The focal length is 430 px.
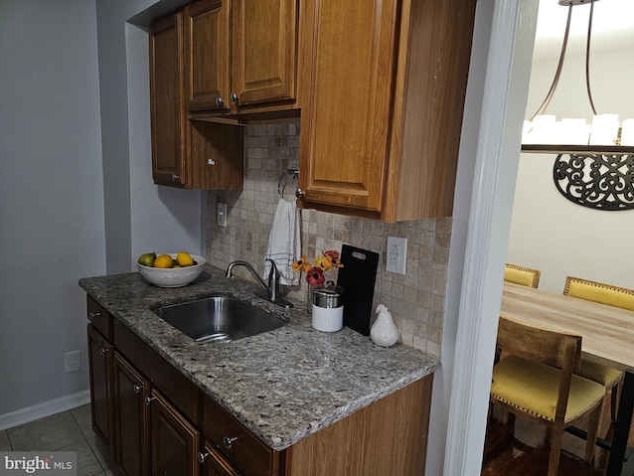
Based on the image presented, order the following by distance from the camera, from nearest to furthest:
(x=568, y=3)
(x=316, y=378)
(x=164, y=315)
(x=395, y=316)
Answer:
1. (x=316, y=378)
2. (x=395, y=316)
3. (x=164, y=315)
4. (x=568, y=3)

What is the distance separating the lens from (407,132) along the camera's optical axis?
42.2 inches

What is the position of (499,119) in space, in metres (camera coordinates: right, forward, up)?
(0.48, 1.12, 0.31)

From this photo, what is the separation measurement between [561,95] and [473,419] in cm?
333

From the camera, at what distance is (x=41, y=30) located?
86.6 inches

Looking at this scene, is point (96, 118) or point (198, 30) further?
point (96, 118)

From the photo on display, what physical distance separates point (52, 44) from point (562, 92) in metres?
3.74

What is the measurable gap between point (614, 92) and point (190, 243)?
335 centimetres

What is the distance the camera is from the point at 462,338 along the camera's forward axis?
1.25m

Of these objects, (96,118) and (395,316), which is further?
(96,118)

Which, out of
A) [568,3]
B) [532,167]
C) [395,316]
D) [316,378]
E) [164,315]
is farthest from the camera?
[532,167]

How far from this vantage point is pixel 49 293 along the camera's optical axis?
2.41 m

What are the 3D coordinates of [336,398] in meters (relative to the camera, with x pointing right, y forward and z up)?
(0.05, 1.10, -0.42)

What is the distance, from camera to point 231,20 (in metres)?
1.54

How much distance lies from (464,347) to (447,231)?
346 mm

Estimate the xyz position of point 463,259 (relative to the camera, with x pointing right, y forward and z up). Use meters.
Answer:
(0.43, 1.26, -0.06)

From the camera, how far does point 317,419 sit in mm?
1012

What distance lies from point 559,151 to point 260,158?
5.33ft

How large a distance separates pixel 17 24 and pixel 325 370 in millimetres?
2282

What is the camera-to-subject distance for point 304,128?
1.28 m

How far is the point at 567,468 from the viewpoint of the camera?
7.29 ft

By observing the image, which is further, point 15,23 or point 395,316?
point 15,23

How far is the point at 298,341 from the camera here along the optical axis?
1.46m
